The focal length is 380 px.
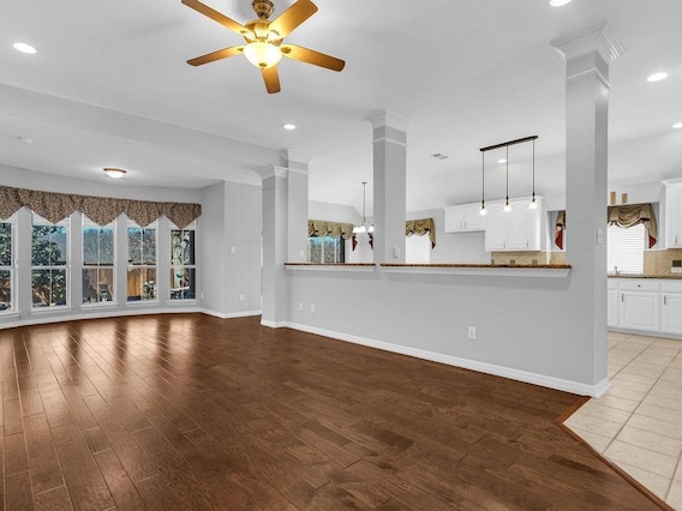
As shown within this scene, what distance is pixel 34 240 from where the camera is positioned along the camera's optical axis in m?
6.62

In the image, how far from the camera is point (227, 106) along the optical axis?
4.32 metres

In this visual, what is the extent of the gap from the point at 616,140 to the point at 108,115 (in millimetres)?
6787

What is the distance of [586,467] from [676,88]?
158 inches

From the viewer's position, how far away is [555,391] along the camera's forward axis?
318 cm

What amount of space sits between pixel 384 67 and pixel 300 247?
347cm

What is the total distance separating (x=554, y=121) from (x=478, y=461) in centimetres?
437

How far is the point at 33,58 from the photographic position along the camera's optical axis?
3.26 meters

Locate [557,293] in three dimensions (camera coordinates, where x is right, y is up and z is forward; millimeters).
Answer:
(1827, -319, 3222)

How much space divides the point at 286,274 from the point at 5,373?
3.56 meters

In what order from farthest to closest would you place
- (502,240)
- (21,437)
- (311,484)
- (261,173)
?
(502,240), (261,173), (21,437), (311,484)

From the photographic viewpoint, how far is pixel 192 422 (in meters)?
2.56

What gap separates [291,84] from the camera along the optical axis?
3804 mm

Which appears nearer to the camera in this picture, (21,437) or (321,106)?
(21,437)

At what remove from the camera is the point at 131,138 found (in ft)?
14.8

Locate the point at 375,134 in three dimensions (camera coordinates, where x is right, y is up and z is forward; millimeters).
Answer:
(428, 1509, 4752)

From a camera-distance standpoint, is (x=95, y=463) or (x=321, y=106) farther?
(x=321, y=106)

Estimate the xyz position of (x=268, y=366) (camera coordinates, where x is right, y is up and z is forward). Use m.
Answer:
(-0.75, -1.15, 3.93)

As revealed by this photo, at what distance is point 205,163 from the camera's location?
601 cm

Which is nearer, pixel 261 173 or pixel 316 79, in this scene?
pixel 316 79

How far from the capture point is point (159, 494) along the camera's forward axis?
1.78 metres

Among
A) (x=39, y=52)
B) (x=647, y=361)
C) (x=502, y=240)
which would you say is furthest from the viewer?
(x=502, y=240)

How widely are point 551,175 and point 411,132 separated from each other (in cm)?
310
